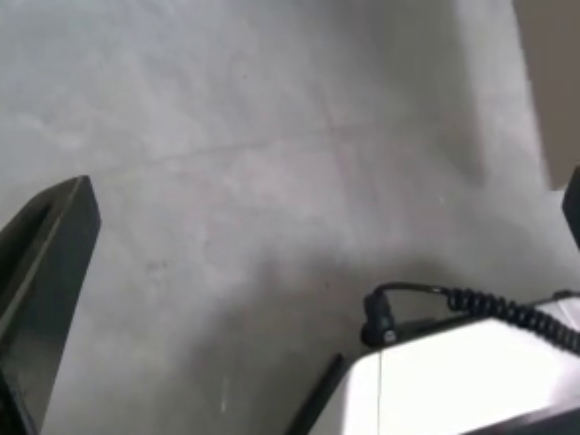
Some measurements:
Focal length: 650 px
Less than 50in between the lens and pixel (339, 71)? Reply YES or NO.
YES.
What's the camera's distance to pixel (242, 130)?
Estimated at 32.3in.
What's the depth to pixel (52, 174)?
The depth is 30.0in.
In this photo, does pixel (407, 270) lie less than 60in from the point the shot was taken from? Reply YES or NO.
YES.
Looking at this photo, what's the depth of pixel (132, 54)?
It's about 32.4in away.
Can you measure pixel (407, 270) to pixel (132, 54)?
~17.5in
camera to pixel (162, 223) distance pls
It's roughly 30.6in from the lens.
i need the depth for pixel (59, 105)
Close to 31.2in.
